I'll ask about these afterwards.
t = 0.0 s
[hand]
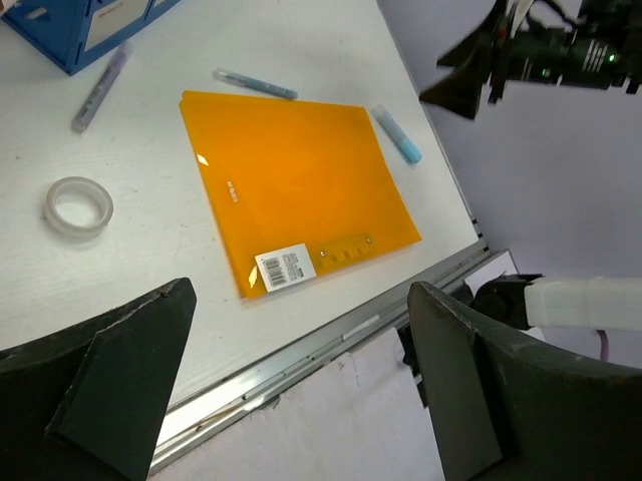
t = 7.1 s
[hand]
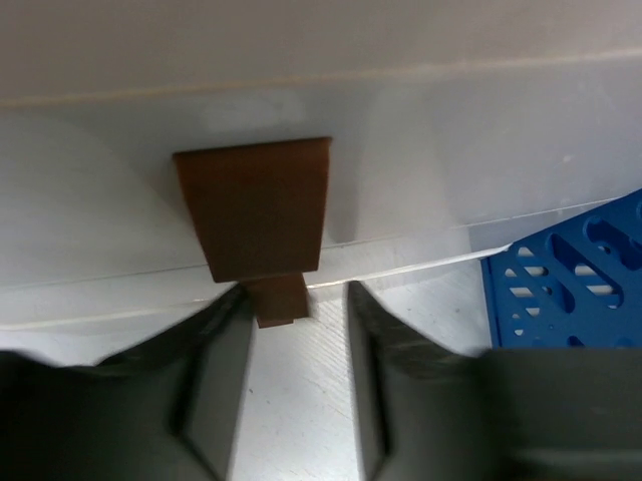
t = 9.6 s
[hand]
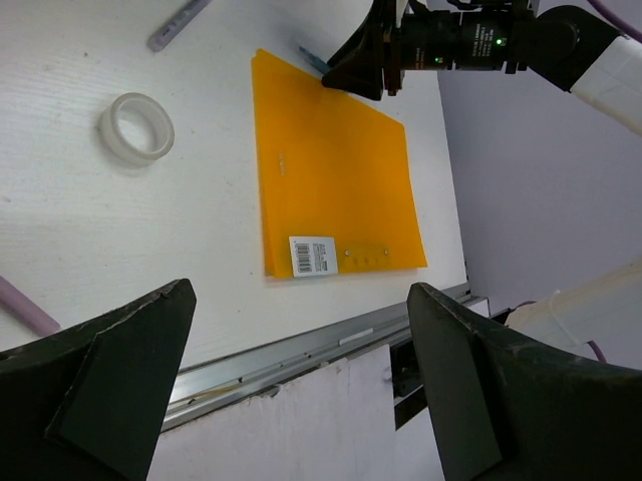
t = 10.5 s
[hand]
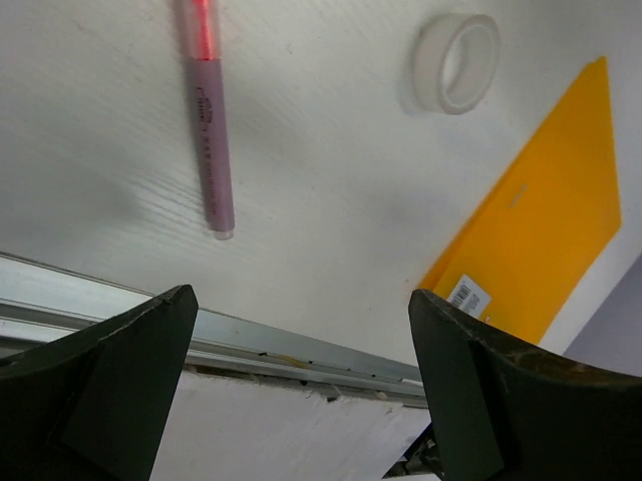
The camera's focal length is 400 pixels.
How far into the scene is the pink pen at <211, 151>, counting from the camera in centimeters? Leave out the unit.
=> 16.9
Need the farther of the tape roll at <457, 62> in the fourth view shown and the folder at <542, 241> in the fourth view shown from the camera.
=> folder
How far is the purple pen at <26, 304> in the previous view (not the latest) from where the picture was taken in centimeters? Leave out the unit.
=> 23.8
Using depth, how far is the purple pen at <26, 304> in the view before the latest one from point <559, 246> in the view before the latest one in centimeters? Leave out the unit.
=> 80.6
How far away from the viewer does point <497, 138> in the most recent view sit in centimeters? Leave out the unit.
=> 28.7
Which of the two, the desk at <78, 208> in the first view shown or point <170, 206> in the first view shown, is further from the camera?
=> point <170, 206> in the first view shown
